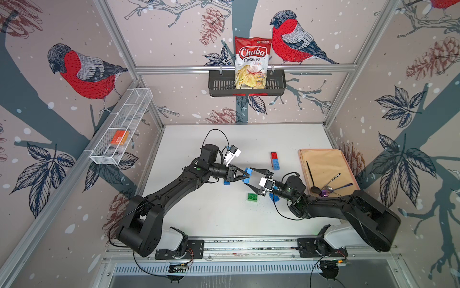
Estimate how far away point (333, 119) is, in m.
1.206
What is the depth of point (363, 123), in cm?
93.5
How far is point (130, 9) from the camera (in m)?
0.756
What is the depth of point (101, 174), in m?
0.743
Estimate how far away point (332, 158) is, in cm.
104.5
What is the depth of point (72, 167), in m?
0.597
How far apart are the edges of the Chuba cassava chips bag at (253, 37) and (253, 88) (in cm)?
24.6
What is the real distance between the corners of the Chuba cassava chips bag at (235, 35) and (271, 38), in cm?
17.7
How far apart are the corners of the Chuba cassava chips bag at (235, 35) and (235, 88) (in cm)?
24.8
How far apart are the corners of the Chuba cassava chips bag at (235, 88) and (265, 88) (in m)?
0.154
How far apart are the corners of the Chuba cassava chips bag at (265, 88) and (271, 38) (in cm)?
24.0
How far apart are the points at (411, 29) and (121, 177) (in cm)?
139.2
